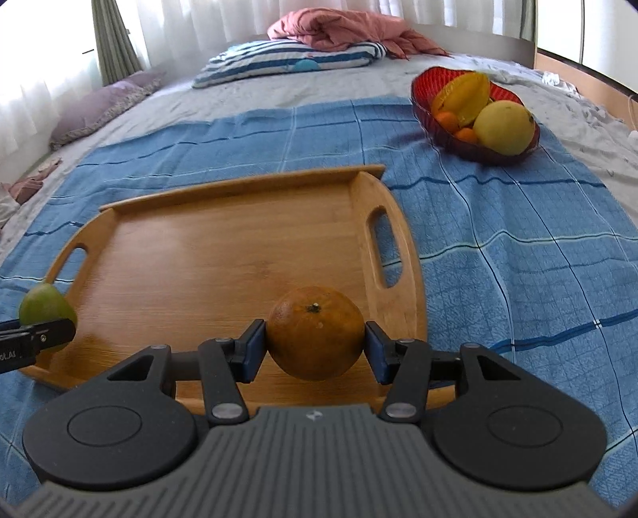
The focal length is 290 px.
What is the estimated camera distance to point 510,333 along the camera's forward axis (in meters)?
0.17

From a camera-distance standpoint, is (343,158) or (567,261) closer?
(567,261)

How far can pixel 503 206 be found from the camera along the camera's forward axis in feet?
0.89

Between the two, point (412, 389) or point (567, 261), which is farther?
point (567, 261)

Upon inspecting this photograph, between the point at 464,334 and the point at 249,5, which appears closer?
the point at 464,334

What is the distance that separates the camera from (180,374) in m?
0.08

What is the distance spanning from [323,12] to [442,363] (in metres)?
1.10

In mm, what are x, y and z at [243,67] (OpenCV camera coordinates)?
(-262, -673, 902)

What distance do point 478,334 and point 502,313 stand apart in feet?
0.07

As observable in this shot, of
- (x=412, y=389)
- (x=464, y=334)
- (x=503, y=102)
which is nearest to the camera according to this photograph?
(x=412, y=389)

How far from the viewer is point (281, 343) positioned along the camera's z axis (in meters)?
0.12

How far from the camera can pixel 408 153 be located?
36.5cm

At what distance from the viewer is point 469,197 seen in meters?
0.28

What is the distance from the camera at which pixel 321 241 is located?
10.39 inches

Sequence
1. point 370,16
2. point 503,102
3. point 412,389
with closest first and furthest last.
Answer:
point 412,389 < point 503,102 < point 370,16

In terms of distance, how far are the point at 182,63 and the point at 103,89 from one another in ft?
1.60

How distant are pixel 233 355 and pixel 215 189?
27.1 centimetres

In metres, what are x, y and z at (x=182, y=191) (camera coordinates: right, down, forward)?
(-0.161, -0.076, 0.330)

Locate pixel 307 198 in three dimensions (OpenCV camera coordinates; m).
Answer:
(-0.008, -0.058, 0.311)

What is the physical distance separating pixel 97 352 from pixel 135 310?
5.6cm

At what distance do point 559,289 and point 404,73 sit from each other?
2.694ft

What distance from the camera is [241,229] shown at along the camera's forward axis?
0.29 m

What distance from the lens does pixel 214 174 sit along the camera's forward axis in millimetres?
389
